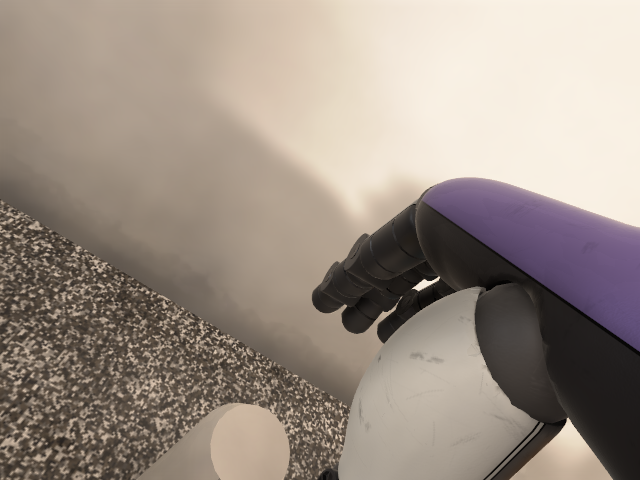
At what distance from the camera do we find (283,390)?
67.5 centimetres

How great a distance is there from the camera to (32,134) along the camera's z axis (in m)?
0.652

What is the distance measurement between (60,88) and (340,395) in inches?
27.11

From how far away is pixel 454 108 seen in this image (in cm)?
48.2

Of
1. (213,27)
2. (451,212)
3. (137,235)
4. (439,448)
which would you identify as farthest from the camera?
(137,235)

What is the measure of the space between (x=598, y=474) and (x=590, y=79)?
747 mm

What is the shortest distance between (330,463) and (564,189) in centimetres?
47.9

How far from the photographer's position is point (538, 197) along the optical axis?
14.9 cm

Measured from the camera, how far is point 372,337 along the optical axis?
74.4 centimetres

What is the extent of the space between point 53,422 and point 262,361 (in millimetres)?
280

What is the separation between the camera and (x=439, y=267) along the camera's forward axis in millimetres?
182

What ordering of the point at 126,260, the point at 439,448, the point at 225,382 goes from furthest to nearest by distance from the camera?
the point at 126,260 > the point at 225,382 > the point at 439,448

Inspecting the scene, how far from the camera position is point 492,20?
16.64 inches

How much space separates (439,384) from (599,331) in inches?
1.69

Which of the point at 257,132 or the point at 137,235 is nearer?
the point at 257,132

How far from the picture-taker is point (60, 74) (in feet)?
1.892

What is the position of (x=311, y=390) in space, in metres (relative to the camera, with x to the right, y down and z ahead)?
(-0.013, 0.234, 0.701)

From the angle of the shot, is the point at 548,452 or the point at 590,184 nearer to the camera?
the point at 590,184

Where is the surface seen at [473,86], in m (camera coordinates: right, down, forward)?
(0.158, -0.158, 0.463)

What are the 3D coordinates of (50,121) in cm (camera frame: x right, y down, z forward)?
(-37.6, -16.5, 62.9)

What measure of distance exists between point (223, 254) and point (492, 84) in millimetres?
451

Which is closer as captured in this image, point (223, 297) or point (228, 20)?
point (228, 20)

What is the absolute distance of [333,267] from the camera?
326 millimetres
